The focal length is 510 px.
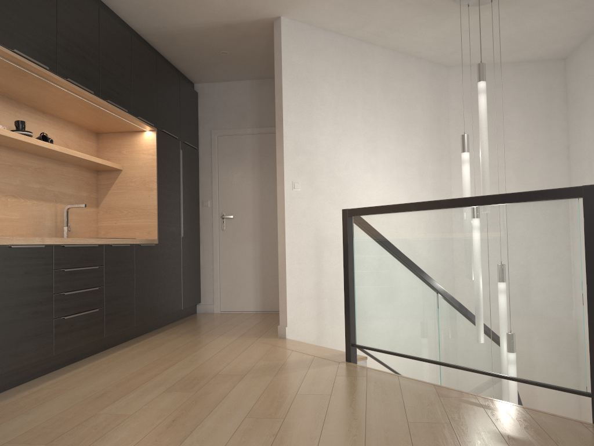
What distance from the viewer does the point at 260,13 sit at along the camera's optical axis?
428cm

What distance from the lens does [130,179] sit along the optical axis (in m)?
4.87

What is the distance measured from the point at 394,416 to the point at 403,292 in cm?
88

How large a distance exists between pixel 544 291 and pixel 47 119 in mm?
3816

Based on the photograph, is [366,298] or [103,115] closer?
[366,298]

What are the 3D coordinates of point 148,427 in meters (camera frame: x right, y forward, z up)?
(-0.65, 2.23, -0.88)

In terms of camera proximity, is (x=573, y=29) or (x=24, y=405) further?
(x=573, y=29)

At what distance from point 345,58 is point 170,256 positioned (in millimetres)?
2546

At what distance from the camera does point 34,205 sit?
3.98 m

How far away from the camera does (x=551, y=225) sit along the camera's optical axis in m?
2.33

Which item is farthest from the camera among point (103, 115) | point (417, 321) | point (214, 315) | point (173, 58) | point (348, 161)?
point (214, 315)

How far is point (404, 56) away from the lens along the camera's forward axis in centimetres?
527

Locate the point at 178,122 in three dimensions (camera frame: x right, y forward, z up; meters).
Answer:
(-1.25, 5.45, 1.07)

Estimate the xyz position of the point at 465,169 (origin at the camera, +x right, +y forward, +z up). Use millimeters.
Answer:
(1286, 3926, 410)

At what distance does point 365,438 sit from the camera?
2045mm

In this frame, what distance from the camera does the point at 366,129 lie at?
16.1 ft

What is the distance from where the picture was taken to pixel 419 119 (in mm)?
5373

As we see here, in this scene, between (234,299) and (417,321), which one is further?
(234,299)

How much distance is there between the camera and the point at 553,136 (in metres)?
5.52

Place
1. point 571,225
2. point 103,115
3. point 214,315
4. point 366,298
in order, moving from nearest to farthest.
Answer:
point 571,225 < point 366,298 < point 103,115 < point 214,315

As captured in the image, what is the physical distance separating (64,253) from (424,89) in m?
3.89

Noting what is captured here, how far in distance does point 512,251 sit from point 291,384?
1362mm

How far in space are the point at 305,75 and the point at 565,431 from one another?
336 cm
